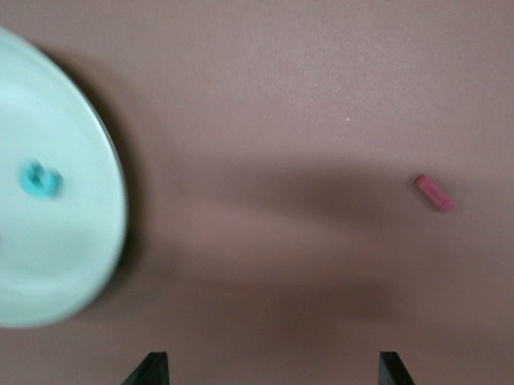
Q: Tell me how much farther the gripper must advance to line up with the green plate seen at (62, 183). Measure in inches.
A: 3.3 in
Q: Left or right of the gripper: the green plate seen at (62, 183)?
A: Left
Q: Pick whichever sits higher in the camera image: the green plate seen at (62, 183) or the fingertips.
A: The green plate seen at (62, 183)
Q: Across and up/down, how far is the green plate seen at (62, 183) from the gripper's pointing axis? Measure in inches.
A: 5.9 in to the left, then 3.3 in up
